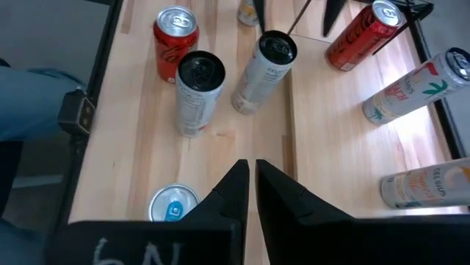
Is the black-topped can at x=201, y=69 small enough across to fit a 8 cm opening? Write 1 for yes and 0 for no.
1
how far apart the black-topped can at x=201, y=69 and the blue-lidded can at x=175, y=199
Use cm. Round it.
~14 cm
